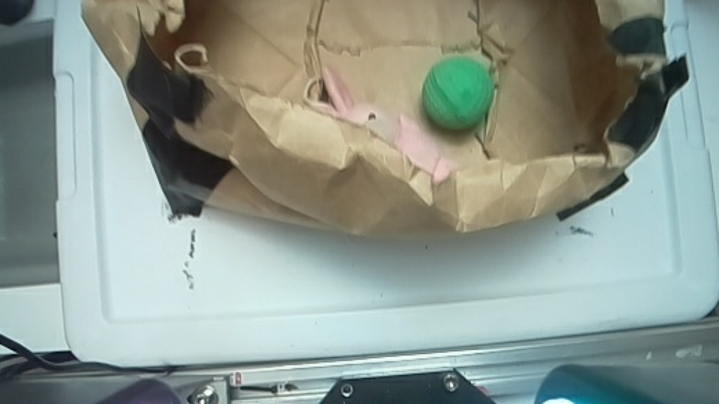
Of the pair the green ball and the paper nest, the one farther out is the green ball.
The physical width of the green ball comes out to 4.0cm.
